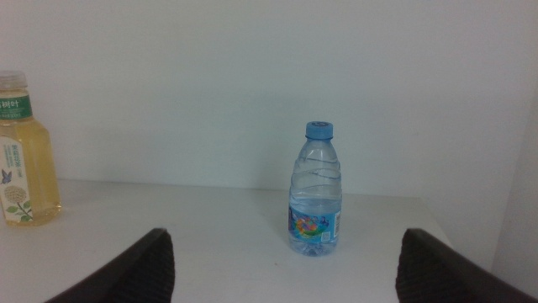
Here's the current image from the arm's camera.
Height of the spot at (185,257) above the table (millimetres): 0
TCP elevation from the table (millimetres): 214
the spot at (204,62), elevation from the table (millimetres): 217
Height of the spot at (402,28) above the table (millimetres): 278
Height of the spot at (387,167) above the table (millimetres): 54
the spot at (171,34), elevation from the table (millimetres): 258
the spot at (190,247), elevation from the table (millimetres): 0
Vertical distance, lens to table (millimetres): 282
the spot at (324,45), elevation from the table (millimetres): 250
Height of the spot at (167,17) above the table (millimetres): 283
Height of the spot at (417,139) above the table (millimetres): 105
